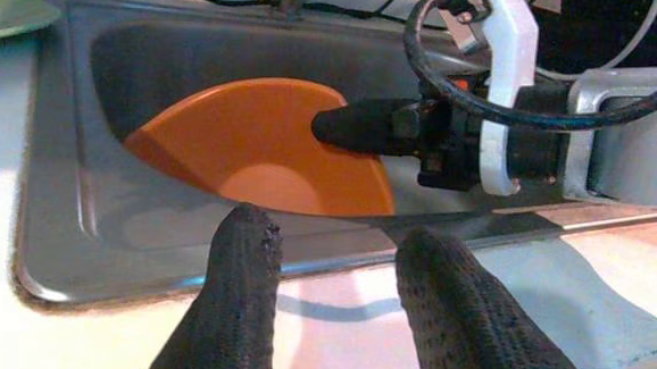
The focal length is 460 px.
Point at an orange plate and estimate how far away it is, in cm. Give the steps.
Pixel: (239, 141)
Endpoints: (142, 126), (374, 155)
Size in pixels = √((374 − 142)² + (155 − 126)²) = 234 px
Actual size ≈ 14.3 cm
Distance from the camera = focal length × actual size / size in pixels = 460 × 14.3 / 234 = 28.1 cm
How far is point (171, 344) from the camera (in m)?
0.068
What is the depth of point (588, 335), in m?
0.182
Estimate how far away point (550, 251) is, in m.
0.220
